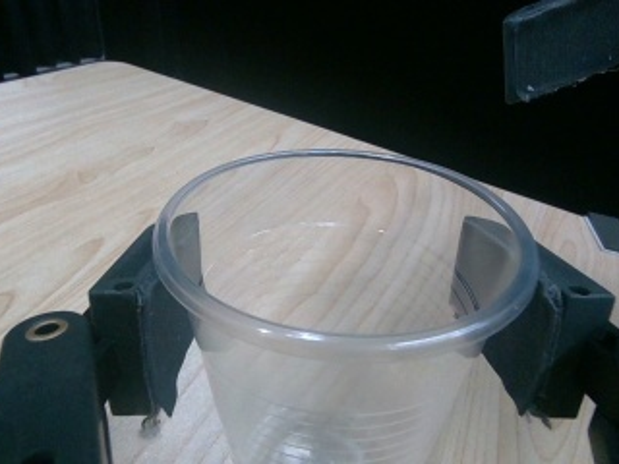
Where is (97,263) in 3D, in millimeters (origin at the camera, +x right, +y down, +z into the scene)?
(-107, 16, 206)

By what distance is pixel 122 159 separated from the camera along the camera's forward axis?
0.953ft

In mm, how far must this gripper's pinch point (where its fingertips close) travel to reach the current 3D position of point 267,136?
257

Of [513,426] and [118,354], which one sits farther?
[513,426]

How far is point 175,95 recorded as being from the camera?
0.399 meters

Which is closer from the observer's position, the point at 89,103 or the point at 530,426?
the point at 530,426

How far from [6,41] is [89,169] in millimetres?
2097

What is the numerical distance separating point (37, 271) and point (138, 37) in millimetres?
1290

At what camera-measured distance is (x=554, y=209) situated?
315 millimetres

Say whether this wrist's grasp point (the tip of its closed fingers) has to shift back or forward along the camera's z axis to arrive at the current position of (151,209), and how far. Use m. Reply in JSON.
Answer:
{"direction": "forward", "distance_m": 0.134}

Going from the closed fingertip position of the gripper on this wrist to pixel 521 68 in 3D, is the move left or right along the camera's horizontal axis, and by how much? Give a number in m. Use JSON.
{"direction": "right", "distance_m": 0.054}

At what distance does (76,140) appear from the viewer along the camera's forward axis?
12.03 inches

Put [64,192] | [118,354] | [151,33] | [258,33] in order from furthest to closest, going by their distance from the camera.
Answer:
[151,33] → [258,33] → [64,192] → [118,354]

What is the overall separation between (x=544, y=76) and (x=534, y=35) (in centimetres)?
1.2

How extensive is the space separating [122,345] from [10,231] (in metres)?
0.197

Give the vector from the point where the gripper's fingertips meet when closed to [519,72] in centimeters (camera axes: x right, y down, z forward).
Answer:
(5.4, -5.2, 0.5)

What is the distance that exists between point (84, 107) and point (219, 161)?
0.481 ft

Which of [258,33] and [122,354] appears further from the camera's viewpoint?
[258,33]

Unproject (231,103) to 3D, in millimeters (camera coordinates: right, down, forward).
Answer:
(-75, -123, 398)

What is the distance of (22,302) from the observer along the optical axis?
18.1 cm

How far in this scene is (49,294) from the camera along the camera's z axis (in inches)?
7.33

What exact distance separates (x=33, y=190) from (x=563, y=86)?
0.273 metres

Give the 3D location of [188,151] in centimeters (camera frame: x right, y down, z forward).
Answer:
(-9.1, -6.1, 31.3)

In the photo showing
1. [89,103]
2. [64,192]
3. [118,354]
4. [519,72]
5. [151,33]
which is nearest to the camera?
[118,354]

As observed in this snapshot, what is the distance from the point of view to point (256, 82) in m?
1.049

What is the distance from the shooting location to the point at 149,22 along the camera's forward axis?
1236mm

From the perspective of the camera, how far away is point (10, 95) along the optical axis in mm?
352
